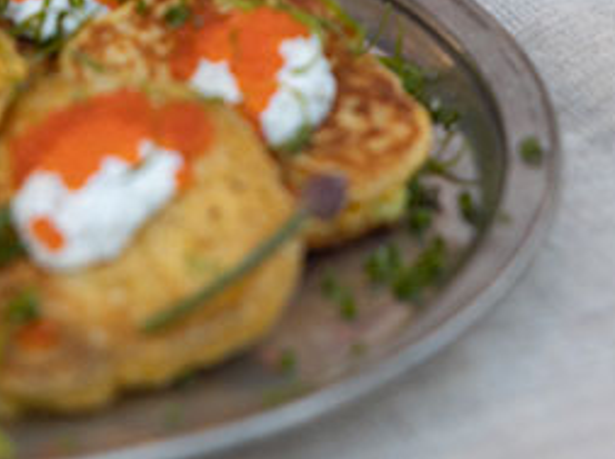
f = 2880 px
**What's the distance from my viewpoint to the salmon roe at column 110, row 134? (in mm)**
535 mm

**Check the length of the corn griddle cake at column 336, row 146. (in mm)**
67 mm

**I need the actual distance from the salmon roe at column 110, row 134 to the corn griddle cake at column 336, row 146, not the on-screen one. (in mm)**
56 mm

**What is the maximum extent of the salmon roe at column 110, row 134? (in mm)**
37 mm

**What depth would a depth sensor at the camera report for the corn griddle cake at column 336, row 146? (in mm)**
569 mm

